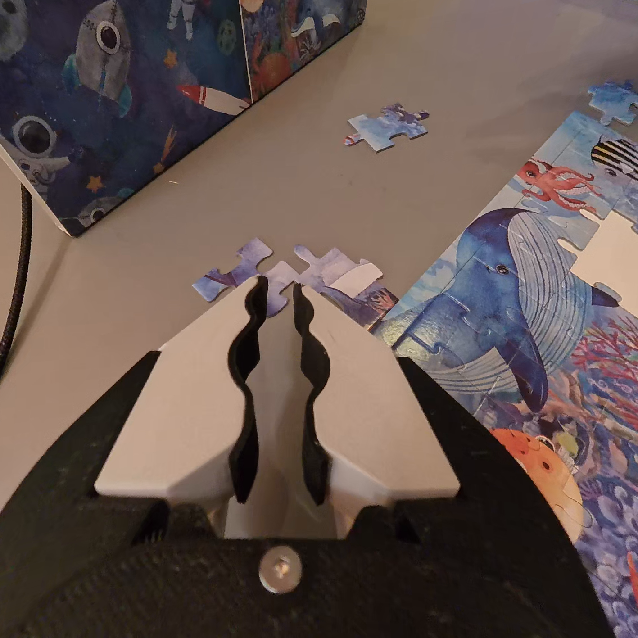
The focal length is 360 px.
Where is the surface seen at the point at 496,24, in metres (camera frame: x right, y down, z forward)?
(0.158, -0.265, 0.345)

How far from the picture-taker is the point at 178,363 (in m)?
0.090

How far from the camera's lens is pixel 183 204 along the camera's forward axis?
20.4cm

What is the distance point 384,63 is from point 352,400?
1.011 ft

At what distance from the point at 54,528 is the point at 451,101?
1.098ft

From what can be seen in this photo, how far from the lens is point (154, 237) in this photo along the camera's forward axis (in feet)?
0.626

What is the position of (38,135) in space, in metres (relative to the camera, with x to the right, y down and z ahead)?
(-0.119, -0.077, 0.144)

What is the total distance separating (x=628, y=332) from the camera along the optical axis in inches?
8.50

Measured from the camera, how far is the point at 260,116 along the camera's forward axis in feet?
0.808

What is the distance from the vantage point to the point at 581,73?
0.329 metres

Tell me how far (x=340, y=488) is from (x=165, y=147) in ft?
0.683

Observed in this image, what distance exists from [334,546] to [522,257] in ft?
0.726

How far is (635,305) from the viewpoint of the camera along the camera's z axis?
225mm

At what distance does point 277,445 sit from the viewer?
6.17 inches

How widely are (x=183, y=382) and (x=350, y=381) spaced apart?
0.040 metres

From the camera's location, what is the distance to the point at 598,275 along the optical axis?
0.232m

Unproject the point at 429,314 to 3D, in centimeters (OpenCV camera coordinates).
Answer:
(5.8, -0.2, 19.9)

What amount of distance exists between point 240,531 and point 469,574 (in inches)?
4.48
